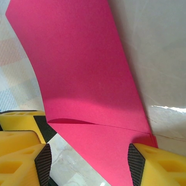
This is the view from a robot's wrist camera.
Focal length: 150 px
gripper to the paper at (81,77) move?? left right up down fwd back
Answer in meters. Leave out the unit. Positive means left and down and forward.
(0.005, -0.039, 0.022)

